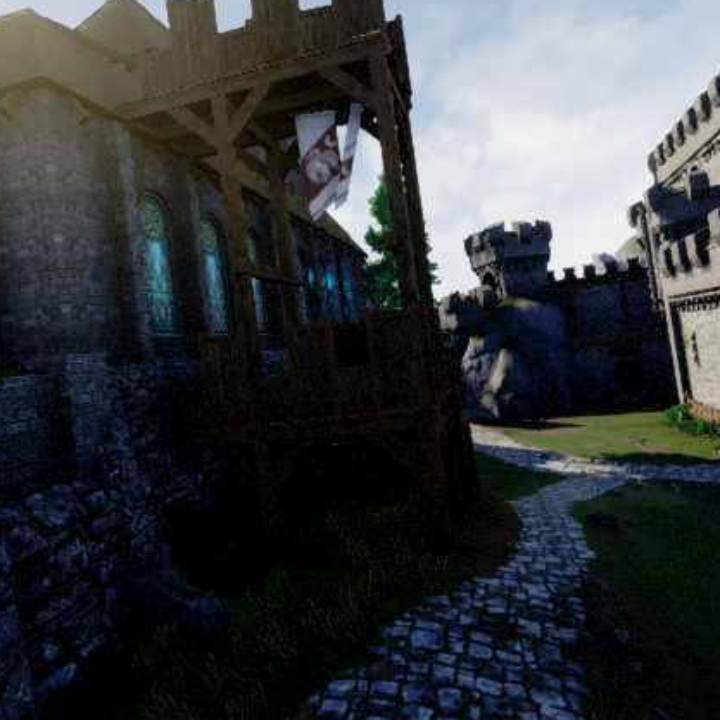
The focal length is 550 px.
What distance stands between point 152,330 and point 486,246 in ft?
145

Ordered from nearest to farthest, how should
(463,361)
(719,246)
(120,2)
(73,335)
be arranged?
(73,335) < (120,2) < (719,246) < (463,361)

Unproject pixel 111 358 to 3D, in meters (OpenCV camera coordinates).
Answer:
(-5.70, -0.09, 12.77)

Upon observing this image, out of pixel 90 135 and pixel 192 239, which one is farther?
pixel 192 239

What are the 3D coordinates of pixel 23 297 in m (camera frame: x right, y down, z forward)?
(-7.20, -1.38, 11.84)

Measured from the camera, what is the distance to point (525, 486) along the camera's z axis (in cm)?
2583

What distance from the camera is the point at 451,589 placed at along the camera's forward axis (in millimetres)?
9896

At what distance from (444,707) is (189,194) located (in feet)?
46.3

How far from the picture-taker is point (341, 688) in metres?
7.79

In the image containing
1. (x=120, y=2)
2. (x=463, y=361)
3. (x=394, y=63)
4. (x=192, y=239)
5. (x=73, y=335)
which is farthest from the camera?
(x=463, y=361)

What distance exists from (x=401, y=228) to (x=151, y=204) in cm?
756

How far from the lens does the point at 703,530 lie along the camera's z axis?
57.6ft

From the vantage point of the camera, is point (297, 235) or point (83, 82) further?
point (297, 235)

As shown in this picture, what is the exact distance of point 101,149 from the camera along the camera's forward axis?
42.9ft

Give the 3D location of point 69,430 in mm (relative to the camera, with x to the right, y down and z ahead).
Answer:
(-5225, 1230, 10140)

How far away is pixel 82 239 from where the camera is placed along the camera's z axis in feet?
40.0

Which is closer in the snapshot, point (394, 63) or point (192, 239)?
point (394, 63)

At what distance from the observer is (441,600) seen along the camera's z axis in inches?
376

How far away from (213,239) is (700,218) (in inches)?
1569

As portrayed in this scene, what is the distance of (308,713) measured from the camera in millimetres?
7485

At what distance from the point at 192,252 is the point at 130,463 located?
7.20 meters

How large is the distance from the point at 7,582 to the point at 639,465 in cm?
2776

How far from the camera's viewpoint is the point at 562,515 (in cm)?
1603
